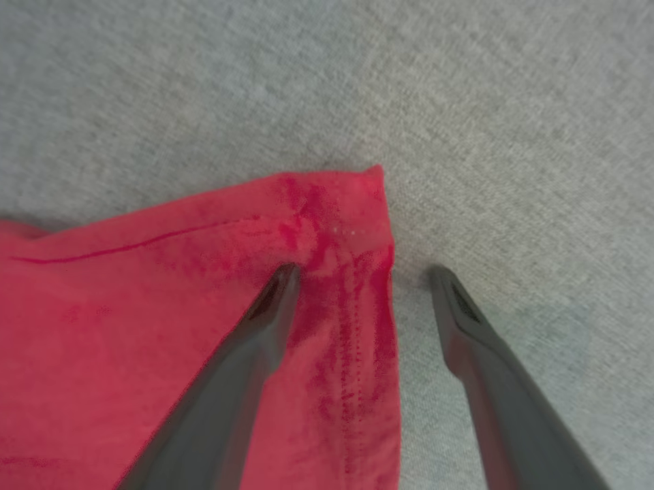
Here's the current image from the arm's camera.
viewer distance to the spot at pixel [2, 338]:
0.097 m
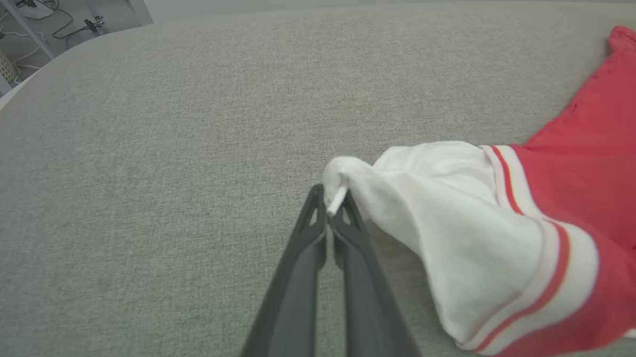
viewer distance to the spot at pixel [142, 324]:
0.128 m
